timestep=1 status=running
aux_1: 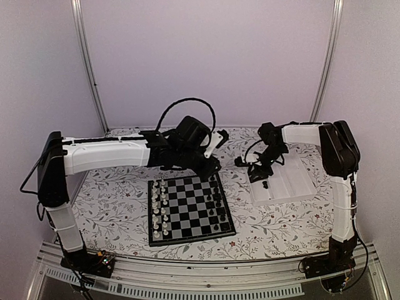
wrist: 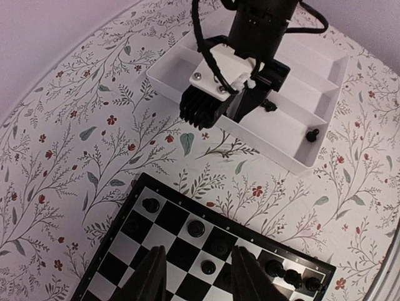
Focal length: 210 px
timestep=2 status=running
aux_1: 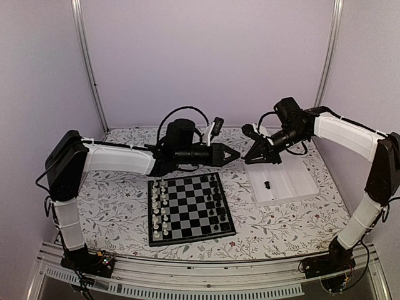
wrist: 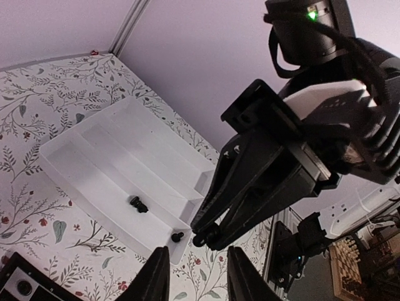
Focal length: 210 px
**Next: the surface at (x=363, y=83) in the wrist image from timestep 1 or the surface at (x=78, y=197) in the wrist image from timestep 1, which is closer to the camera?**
the surface at (x=78, y=197) in the wrist image from timestep 1

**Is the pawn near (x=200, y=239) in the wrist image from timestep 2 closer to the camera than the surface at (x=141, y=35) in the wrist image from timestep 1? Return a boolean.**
true

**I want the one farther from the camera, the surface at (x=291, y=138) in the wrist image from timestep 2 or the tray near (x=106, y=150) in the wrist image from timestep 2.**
the tray near (x=106, y=150) in the wrist image from timestep 2

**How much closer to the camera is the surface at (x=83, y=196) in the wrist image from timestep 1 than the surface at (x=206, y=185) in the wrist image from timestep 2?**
8.0 inches

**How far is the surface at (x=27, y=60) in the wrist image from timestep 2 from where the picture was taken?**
14.4 inches

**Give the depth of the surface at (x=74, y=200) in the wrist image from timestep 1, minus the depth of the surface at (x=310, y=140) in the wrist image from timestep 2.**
5.3 inches

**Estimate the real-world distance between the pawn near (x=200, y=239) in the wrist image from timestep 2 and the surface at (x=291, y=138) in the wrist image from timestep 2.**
3.5 inches

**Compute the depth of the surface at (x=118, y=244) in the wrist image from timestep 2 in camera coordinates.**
10.9 inches

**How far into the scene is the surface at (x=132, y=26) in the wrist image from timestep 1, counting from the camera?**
15.7 inches

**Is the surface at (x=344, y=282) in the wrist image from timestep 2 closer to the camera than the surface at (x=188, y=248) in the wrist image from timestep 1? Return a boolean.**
false

